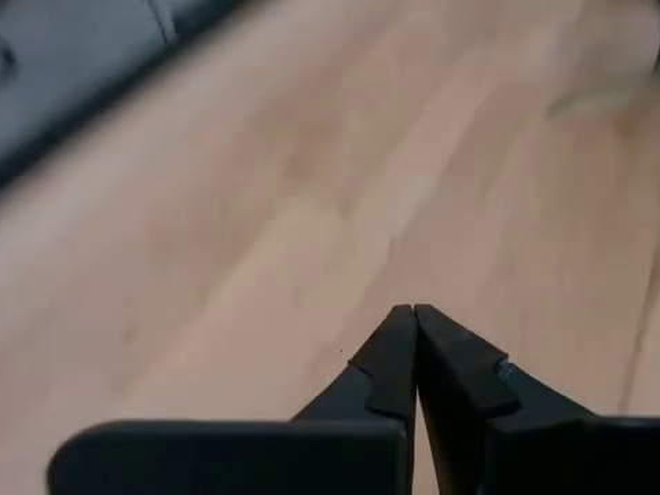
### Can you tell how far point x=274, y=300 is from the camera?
about 33.2 cm

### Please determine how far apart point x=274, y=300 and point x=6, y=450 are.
about 18.3 cm

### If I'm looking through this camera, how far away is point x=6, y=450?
about 28.4 cm

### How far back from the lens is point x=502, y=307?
about 32.5 cm

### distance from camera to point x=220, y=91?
about 45.3 cm

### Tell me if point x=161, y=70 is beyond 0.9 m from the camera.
no

